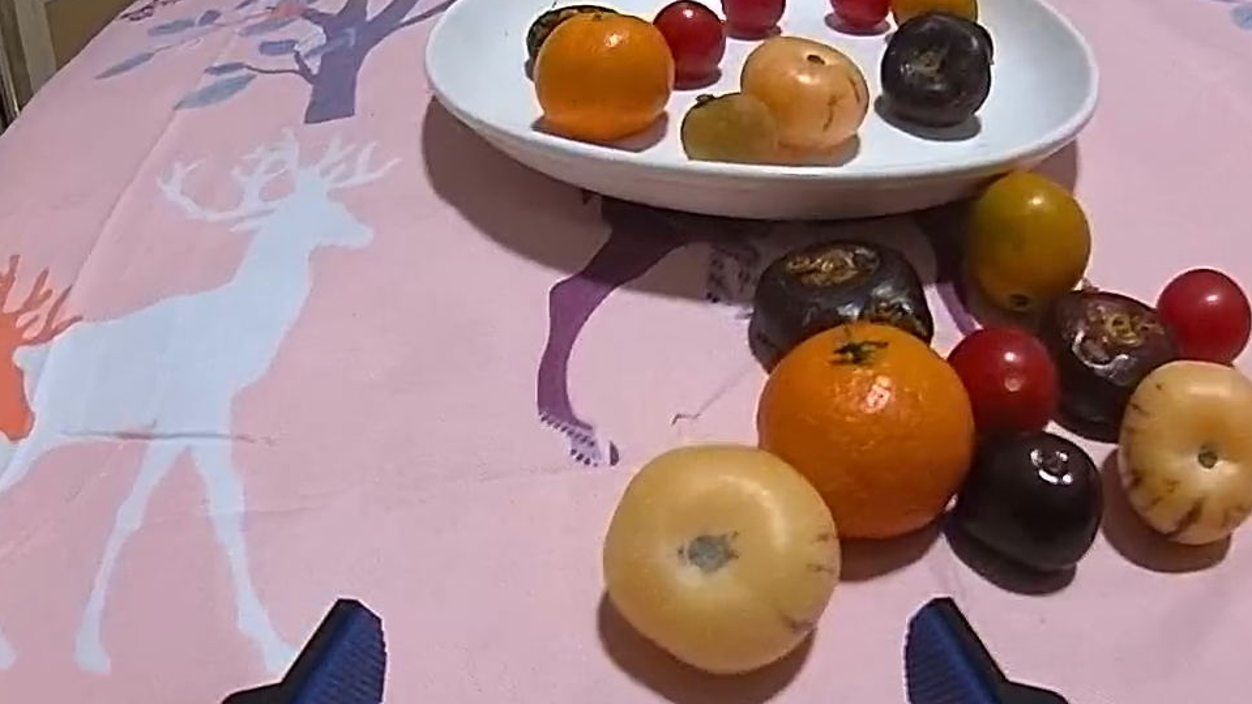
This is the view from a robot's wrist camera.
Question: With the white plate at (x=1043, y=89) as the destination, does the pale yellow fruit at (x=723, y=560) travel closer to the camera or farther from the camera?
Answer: Farther.

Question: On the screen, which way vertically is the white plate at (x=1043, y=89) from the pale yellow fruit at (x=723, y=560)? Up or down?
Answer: Up.

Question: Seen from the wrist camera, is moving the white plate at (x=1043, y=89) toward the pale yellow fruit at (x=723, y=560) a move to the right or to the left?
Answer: Left.

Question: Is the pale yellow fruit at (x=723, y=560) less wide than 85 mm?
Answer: Yes.

